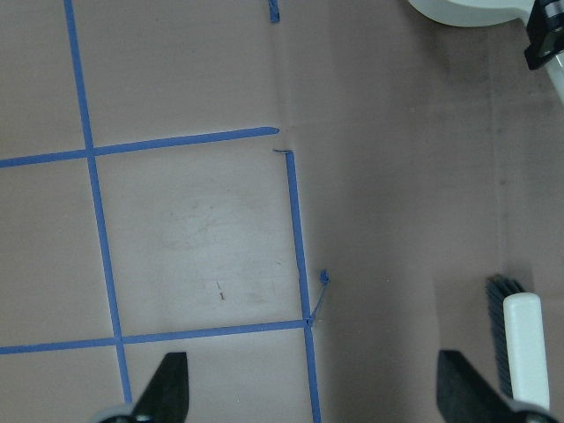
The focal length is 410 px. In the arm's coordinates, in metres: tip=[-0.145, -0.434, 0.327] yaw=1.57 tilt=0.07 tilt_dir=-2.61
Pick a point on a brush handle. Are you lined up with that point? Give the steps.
Brush handle: pixel (522, 307)
Spot straight below the gripper: (306, 245)
Gap right in the picture ≈ 0.229 m
Gap up in the picture ≈ -0.063 m
Picture right, in the arm's axes = (cos(yaw), sin(yaw)) = (cos(1.57), sin(1.57)) = (0.001, 1.000)
Picture up, in the arm's axes = (-sin(yaw), cos(yaw)) = (-1.000, 0.001)
Move = gap right × picture right + gap up × picture up = 0.229 × (0.001, 1.000) + (-0.063) × (-1.000, 0.001) = (0.063, 0.229) m
Target = tip + move = (-0.145, -0.434) + (0.063, 0.229) = (-0.082, -0.205) m
Length of the move = √(0.063² + 0.229²) = 0.238 m
Lined up (within 0.02 m)? 0.238 ≥ 0.02, so no
